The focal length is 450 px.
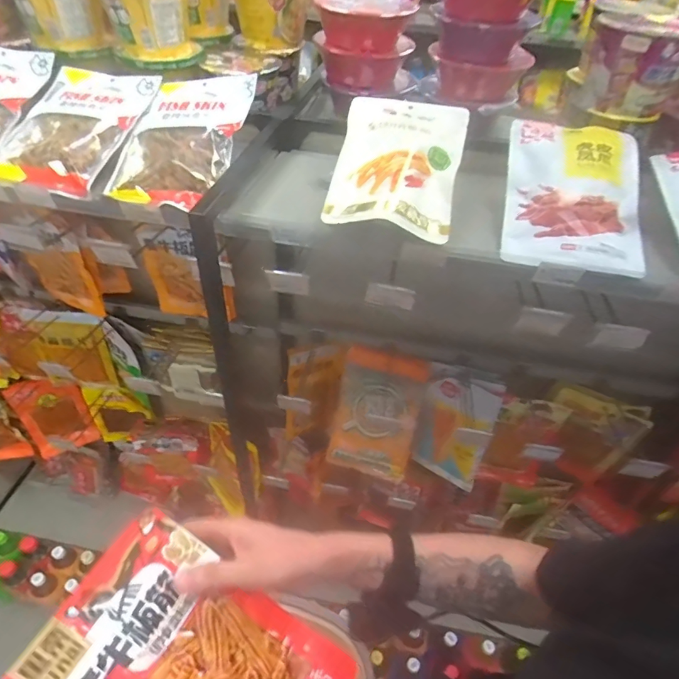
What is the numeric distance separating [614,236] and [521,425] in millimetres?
487

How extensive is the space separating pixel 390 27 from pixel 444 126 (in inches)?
10.05

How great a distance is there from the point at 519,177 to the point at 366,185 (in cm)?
24.2

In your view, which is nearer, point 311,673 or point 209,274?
point 311,673

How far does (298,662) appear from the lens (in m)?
0.406

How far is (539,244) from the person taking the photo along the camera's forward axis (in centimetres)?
55.6

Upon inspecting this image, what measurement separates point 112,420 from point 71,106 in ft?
2.866

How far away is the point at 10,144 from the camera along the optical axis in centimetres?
63.1

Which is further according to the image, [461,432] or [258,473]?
[258,473]

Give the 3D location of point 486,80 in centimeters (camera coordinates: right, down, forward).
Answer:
(24.5, -43.2, 75.6)

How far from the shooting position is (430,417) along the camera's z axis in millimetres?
986

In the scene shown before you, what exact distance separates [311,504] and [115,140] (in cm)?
95.8

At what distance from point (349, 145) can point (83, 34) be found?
506mm

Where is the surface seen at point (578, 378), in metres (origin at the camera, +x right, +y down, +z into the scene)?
(0.515, 0.085, 0.980)

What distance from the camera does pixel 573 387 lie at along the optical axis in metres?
0.955

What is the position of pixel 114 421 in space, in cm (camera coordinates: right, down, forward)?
(-62.9, 22.9, 127.1)

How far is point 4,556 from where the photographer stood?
1274mm

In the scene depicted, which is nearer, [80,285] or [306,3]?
[306,3]

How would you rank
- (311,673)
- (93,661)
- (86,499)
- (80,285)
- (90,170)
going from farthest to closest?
(86,499)
(80,285)
(90,170)
(311,673)
(93,661)

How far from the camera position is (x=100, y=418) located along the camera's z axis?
49.68 inches

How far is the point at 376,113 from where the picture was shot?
0.618 metres

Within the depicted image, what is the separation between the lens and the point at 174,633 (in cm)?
37.9

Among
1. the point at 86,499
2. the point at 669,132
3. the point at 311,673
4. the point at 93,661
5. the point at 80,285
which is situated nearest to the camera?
the point at 93,661
